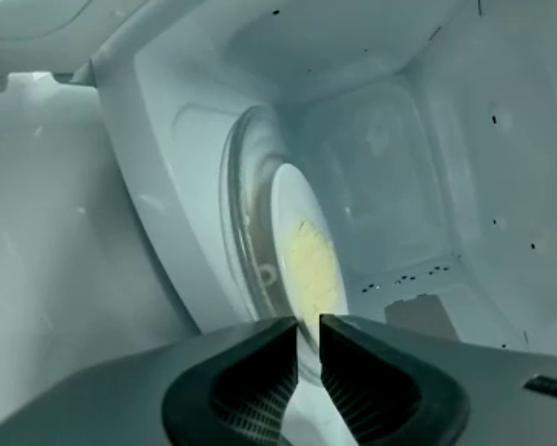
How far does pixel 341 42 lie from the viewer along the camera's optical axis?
0.455 ft

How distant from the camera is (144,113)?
3.28 inches

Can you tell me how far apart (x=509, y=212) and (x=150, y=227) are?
0.27 m

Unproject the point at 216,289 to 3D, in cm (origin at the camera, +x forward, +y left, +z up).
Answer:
(10.3, 2.8, -3.0)

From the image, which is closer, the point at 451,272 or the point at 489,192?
the point at 489,192

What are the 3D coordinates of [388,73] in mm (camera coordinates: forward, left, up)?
(229, -128, 179)

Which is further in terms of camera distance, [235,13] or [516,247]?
[516,247]

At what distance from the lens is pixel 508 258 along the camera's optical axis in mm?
164

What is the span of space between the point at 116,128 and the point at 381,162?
289mm

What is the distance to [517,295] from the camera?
147mm

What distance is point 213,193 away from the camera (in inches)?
4.26

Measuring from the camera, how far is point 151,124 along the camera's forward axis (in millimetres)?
84

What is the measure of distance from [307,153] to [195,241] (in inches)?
9.66

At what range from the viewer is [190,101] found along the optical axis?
104 mm

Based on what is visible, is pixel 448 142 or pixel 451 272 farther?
pixel 451 272

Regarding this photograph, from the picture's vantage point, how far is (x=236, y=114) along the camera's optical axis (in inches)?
5.63

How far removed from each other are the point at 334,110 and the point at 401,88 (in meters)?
0.09
